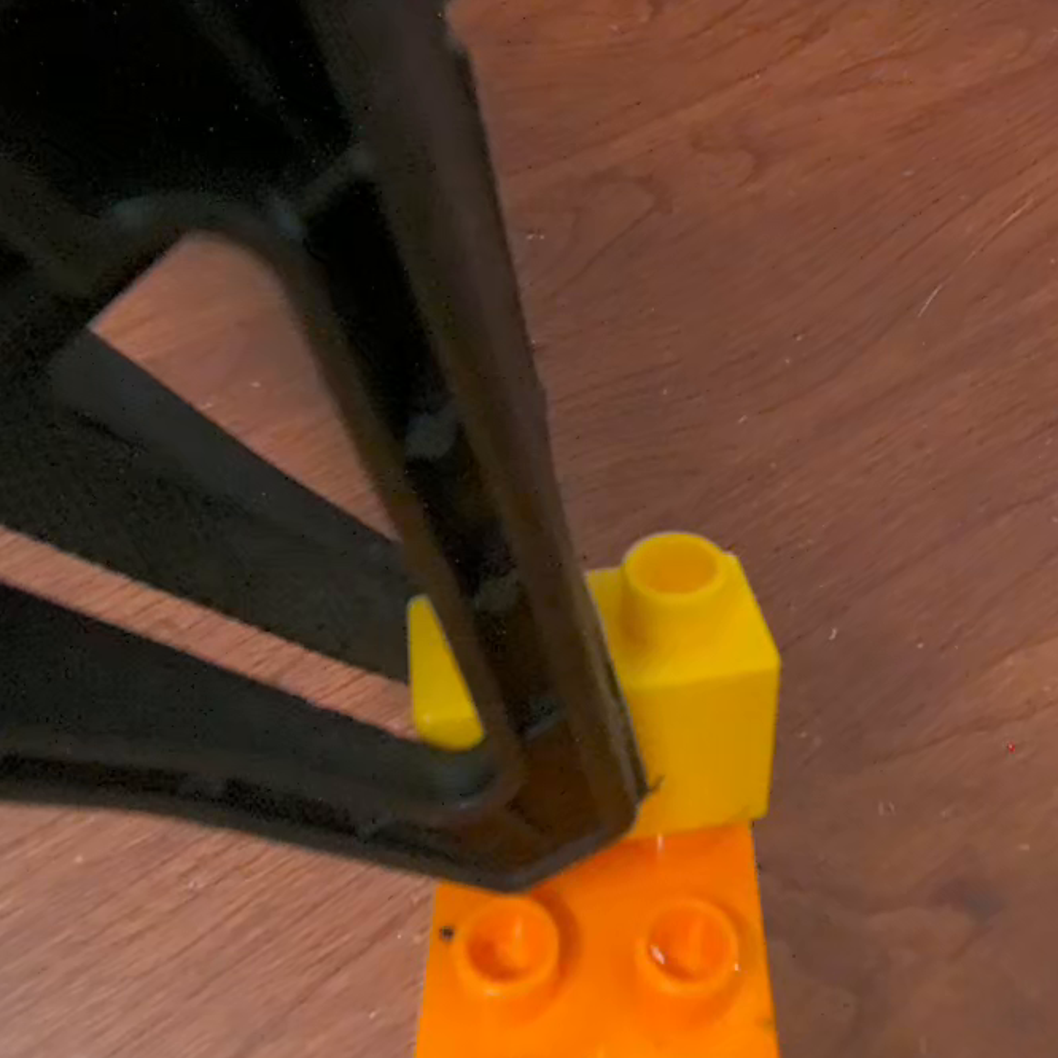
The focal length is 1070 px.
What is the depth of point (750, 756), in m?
0.096
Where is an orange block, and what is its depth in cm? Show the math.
Position in the image: (600, 995)
Edge pixels: (422, 1000), (770, 1000)
Size in the image = 770 - 422 = 348 px
Physical size ≈ 2.9 cm
Distance from the camera = focal length × physical size / size in the image = 1070 × 2.9 / 348 = 8.9 cm
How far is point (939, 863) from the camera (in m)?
0.166
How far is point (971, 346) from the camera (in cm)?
23.7
